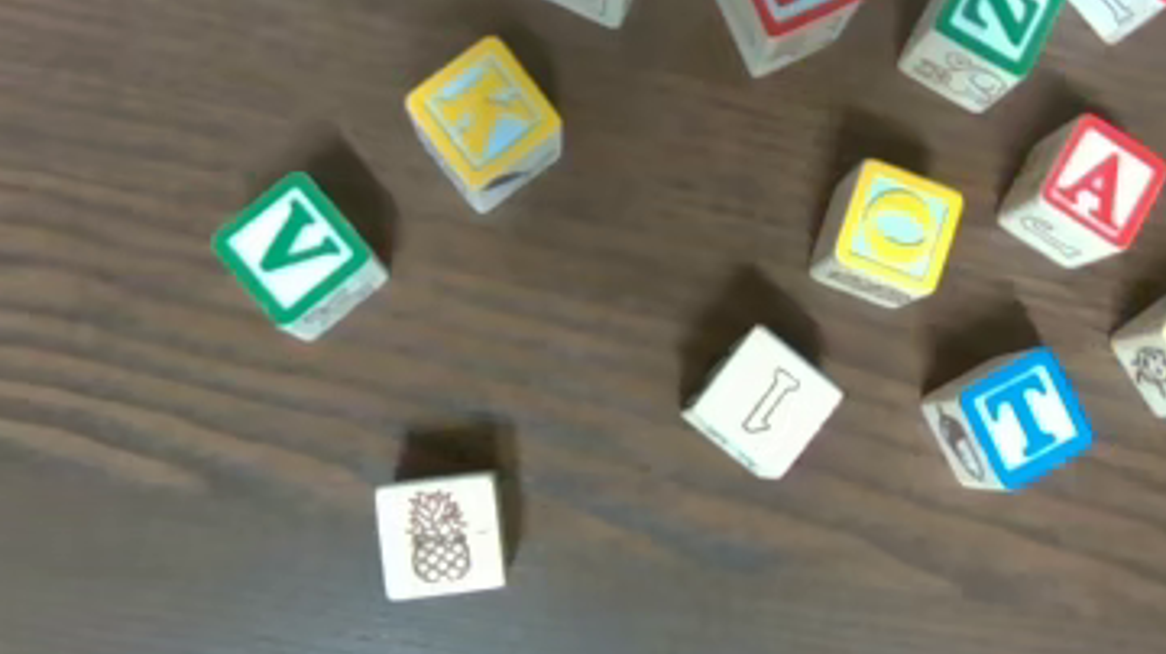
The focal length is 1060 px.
[INFO] the pineapple block at (438, 513) real width: 3.0 centimeters
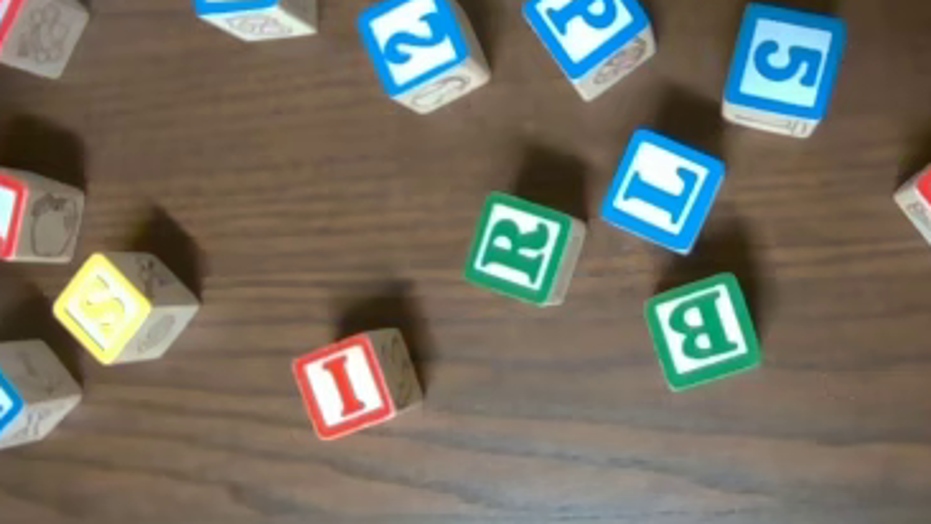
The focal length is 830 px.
[INFO] the yellow-topped cube at (128, 306) real width: 4.2 centimeters
